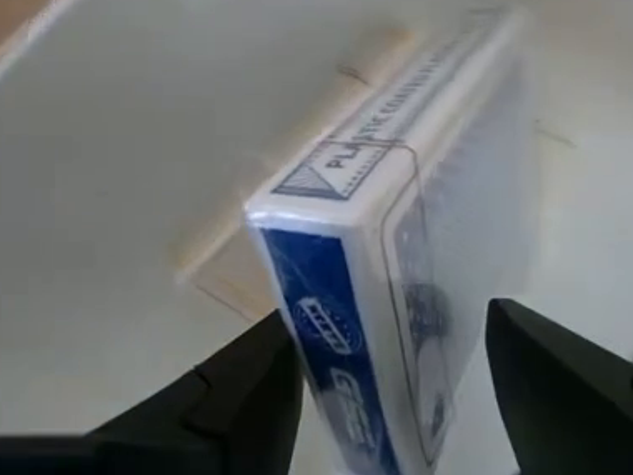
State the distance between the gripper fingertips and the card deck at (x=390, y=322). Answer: About 2.8cm from the card deck at (x=390, y=322).
